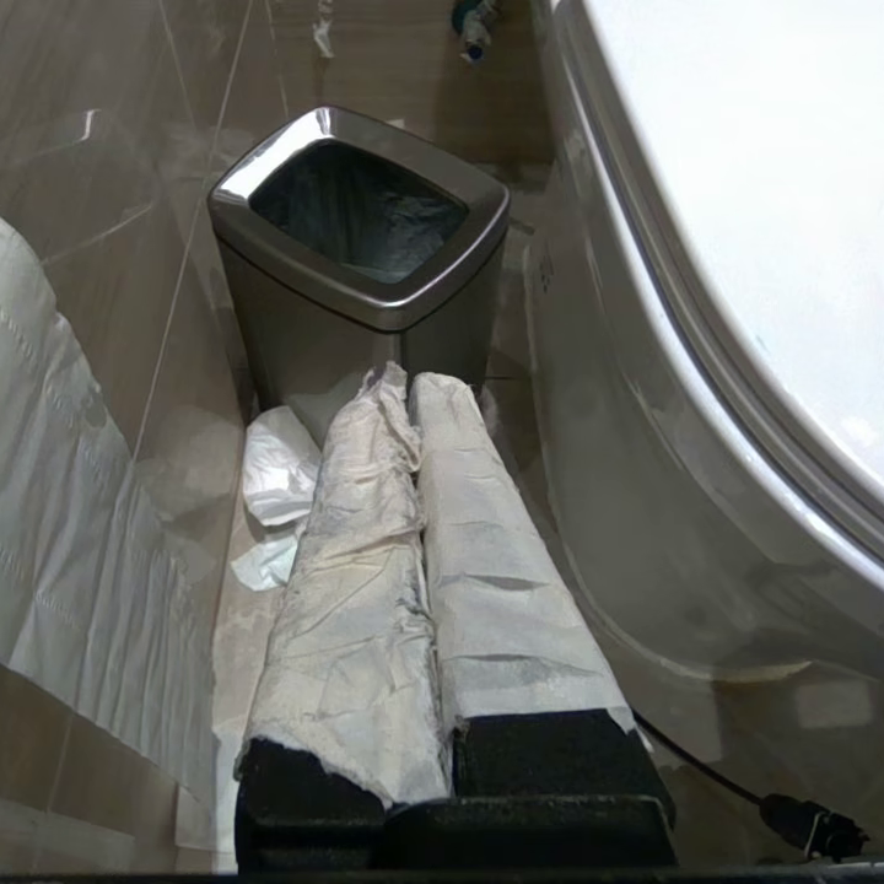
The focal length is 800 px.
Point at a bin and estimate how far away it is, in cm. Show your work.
Location: (356, 216)
Opposite edges: (233, 298), (505, 224)
Size in the image = √((505 - 233)² + (298 - 224)²) = 282 px
Actual size ≈ 24.4 cm
Distance from the camera = focal length · actual size / size in the image = 800 · 24.4 / 282 = 69.2 cm
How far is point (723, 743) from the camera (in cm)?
70.4
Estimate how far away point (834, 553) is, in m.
0.347
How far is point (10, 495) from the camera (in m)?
0.227
